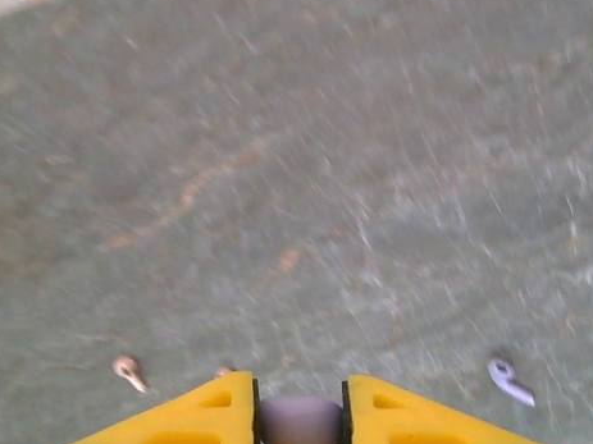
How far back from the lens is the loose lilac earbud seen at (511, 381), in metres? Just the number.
0.30

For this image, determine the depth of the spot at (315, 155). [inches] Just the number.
16

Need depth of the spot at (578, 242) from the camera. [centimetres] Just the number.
31

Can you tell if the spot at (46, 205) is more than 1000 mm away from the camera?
no

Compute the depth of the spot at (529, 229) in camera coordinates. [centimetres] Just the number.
32

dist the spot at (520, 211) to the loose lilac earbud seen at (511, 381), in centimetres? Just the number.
11

